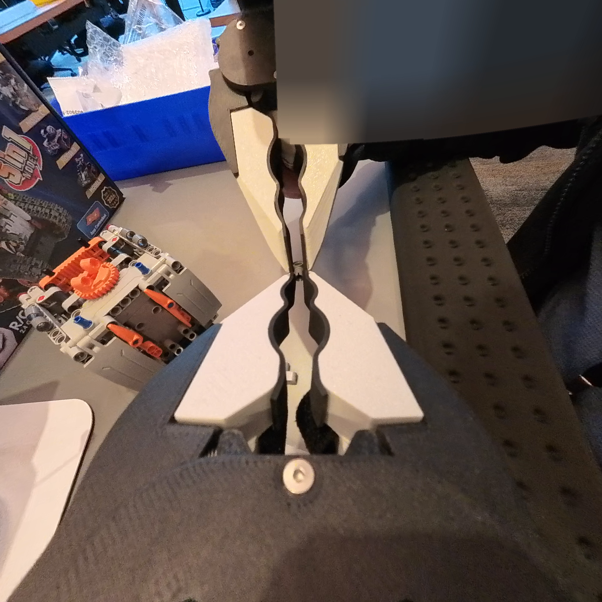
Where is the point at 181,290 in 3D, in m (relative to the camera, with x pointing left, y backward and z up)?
(0.090, -0.189, 0.008)

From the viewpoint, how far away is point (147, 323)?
7.62 inches

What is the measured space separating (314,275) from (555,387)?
186mm

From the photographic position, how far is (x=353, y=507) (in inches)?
1.77

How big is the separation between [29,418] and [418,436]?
342 mm

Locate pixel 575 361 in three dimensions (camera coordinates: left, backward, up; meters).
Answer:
(-0.201, -0.185, -0.044)

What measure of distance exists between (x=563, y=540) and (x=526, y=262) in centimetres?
20.8

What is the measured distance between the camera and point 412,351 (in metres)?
0.08

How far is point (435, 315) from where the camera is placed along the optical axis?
0.21 m

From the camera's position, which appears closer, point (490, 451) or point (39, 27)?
point (490, 451)

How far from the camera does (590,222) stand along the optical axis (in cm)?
19.0

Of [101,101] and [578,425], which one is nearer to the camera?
[578,425]

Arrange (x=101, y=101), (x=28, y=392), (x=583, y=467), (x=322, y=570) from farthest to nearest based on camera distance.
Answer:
(x=101, y=101)
(x=28, y=392)
(x=583, y=467)
(x=322, y=570)

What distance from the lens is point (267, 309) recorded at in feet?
0.33

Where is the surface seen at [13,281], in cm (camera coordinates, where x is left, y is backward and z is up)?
(31.5, -27.6, 2.2)

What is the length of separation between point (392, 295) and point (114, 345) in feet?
0.76

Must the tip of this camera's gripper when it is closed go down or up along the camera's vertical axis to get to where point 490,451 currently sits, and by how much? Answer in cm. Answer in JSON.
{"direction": "down", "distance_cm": 4.9}

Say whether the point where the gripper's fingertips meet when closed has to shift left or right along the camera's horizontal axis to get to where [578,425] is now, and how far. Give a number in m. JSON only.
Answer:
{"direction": "right", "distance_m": 0.174}

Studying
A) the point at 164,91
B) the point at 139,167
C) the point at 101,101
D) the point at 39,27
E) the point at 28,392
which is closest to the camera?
the point at 28,392

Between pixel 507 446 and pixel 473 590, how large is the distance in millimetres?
170

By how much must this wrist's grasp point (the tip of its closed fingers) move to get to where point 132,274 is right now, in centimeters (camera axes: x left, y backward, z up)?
(12.1, -2.9, 0.4)

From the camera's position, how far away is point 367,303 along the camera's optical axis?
9.81 inches

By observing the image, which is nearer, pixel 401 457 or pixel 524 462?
pixel 401 457

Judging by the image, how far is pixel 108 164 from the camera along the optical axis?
0.41 meters

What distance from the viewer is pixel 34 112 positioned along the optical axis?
0.28m

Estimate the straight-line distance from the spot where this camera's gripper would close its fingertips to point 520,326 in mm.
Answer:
179

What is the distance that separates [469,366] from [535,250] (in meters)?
0.14
